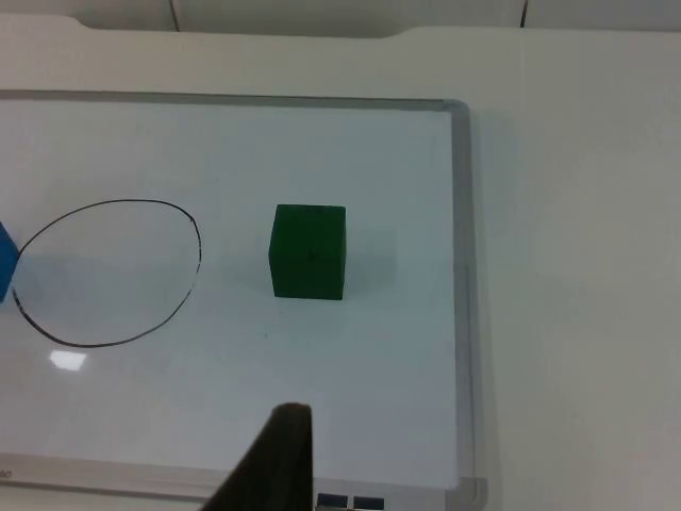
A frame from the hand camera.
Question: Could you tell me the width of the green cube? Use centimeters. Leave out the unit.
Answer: 5.0

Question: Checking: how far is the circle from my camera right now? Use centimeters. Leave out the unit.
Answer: 49.1

